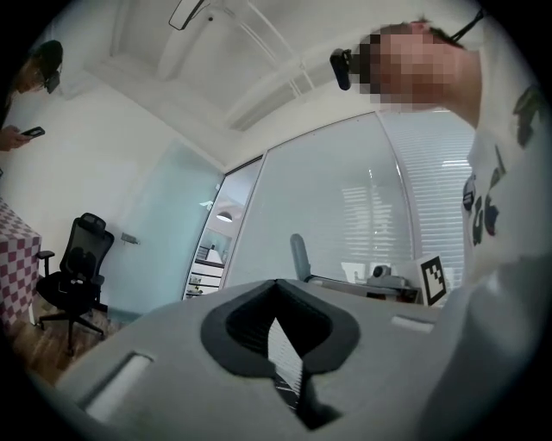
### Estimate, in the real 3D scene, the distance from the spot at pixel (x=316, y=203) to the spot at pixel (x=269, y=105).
7.1 feet

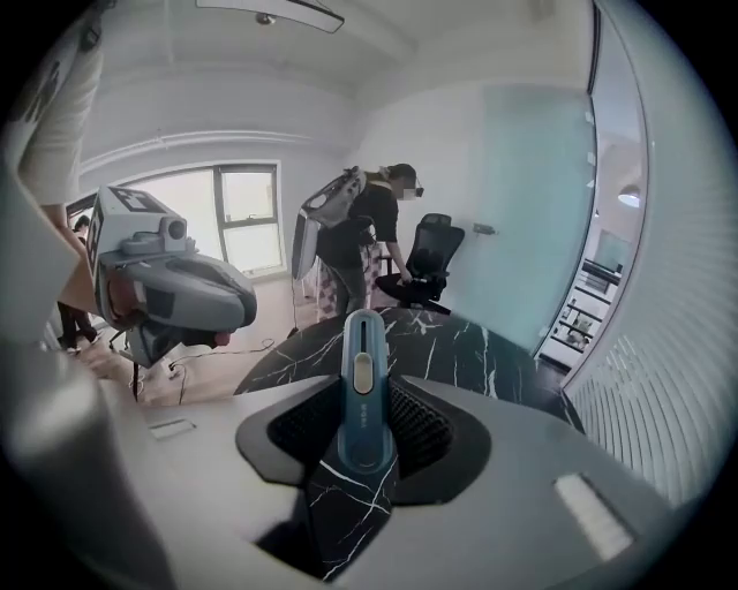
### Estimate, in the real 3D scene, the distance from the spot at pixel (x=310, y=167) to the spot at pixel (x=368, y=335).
10.8 feet

